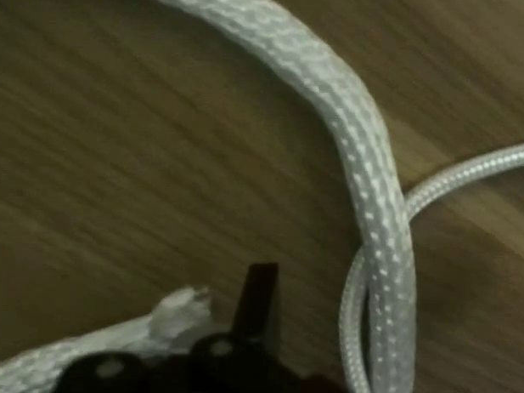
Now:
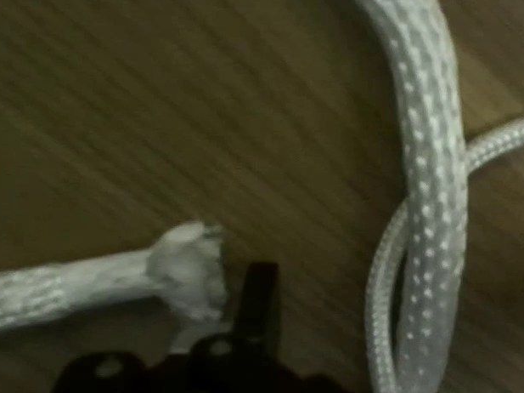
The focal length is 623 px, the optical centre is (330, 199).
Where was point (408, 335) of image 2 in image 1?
[378, 359]
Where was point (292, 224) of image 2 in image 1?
hidden
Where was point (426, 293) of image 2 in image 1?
[389, 322]
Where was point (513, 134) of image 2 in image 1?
[443, 182]
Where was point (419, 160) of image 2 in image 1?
[368, 215]
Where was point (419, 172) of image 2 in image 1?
[369, 224]
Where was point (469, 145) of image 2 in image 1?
[407, 195]
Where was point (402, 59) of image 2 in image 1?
[344, 136]
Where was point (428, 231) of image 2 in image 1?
[383, 271]
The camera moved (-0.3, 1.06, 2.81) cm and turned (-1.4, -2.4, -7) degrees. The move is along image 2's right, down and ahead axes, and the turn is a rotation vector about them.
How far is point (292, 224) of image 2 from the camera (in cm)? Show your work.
Match in image 1: hidden, so can't triangulate
Depth by eye ~ 15.9 cm
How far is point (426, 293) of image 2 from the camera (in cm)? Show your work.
Match in image 1: (389, 322)
Lens distortion: small
Without the rotation = (389, 322) rotated by (1.4, 2.4, 7) degrees = (401, 315)
Shift in x = 401 - 426 = -25 px
Pixels from centre = 401 - 330 = 71 px
Depth = (focal length * move right - pixels from centre * move ahead) / shift = (623 * (-0.3) - 71 * 2.81) / (-25) = (-186.9 - 199.51) / (-25) = -386.41 / (-25) = 15.5 cm
